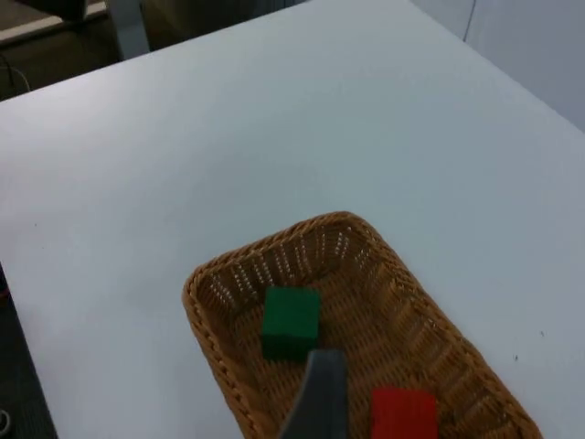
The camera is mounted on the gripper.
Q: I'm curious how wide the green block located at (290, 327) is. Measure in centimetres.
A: 4.7 centimetres
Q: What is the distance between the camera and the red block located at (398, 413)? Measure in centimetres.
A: 43.1 centimetres
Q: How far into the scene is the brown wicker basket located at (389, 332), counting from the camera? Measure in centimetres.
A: 52.9 centimetres
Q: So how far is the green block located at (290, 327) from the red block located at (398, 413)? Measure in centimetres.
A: 11.1 centimetres
